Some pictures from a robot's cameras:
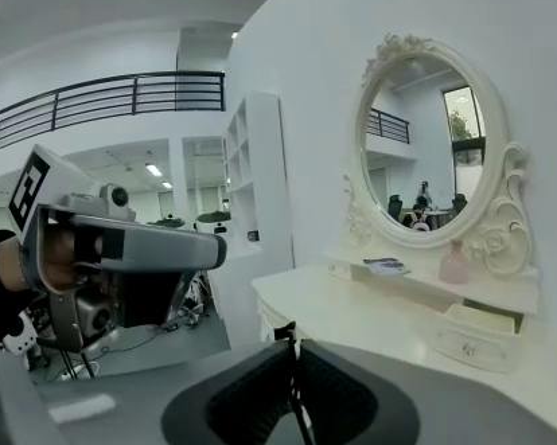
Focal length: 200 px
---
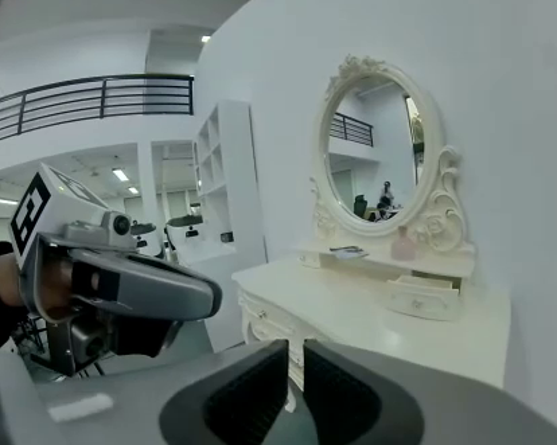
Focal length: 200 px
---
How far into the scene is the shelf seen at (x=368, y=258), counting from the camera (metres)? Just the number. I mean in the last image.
0.63

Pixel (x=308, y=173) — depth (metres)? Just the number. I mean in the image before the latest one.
1.20

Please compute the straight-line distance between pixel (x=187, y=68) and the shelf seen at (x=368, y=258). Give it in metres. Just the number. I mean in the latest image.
4.71

